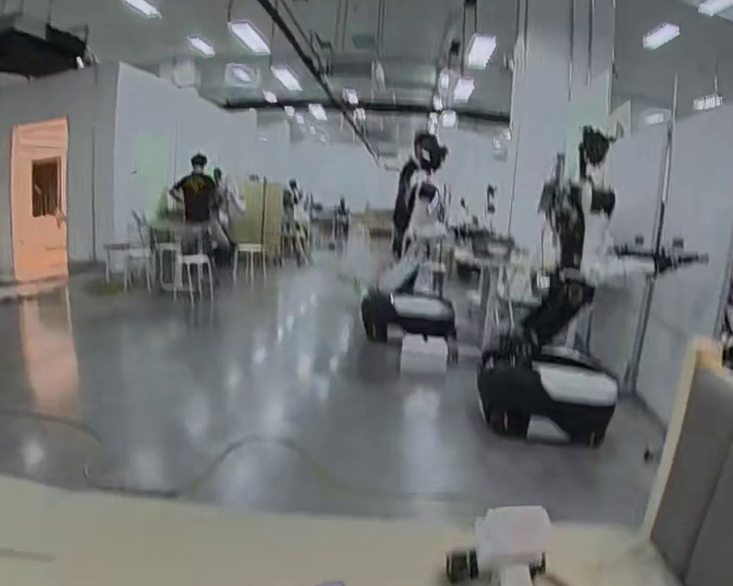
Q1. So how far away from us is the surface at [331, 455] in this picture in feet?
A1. 7.0 ft

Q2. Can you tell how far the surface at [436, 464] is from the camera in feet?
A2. 6.9 ft

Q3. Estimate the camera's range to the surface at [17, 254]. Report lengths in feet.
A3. 20.7 ft

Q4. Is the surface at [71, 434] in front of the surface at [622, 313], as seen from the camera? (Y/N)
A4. Y

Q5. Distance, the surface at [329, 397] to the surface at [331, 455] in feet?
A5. 2.2 ft

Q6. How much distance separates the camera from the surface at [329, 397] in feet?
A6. 9.2 ft

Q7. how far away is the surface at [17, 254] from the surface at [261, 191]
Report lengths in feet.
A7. 11.8 ft

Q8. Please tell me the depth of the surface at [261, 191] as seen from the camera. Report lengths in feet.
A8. 21.0 ft

